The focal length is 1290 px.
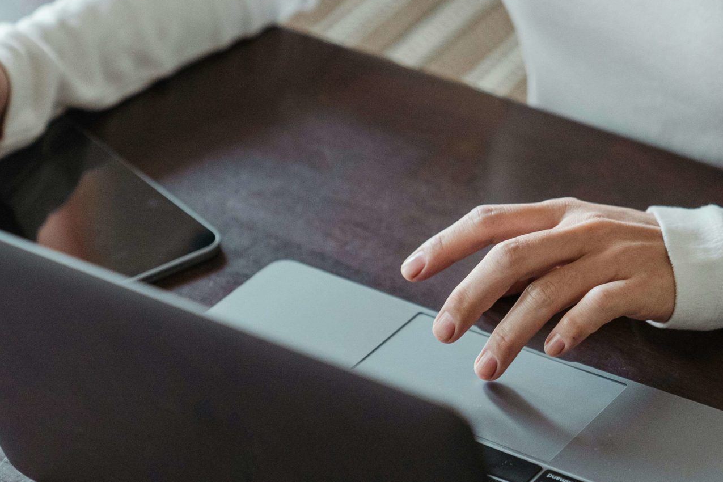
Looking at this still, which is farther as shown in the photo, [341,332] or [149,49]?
[149,49]

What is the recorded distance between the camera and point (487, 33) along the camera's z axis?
237 cm

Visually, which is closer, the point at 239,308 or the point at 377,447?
the point at 377,447

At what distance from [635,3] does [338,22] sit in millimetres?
1452

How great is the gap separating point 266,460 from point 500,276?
0.23 meters

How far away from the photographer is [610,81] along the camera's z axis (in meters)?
1.06

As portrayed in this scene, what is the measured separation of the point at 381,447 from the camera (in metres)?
0.45

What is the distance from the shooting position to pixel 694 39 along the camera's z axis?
3.16 feet

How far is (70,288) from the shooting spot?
484mm

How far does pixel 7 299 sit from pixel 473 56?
185 centimetres

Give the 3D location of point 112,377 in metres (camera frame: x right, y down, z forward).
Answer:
(-0.10, 0.05, 0.51)

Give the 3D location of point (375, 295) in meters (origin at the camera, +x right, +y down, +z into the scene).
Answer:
(0.01, 0.03, 0.75)

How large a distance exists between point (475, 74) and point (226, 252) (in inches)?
58.9

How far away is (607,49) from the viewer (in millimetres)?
1034

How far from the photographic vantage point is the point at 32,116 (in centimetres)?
91

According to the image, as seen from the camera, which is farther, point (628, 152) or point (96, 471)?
point (628, 152)

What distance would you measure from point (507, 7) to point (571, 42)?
0.25 ft

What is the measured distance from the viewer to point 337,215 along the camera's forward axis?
2.73ft

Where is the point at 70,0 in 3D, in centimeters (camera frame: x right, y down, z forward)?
(-22, -18, 99)

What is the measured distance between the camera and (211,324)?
46cm

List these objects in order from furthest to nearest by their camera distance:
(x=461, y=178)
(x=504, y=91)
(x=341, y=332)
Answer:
(x=504, y=91), (x=461, y=178), (x=341, y=332)

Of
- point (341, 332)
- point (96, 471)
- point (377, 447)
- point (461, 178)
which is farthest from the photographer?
point (461, 178)

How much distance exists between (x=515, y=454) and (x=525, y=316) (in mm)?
82
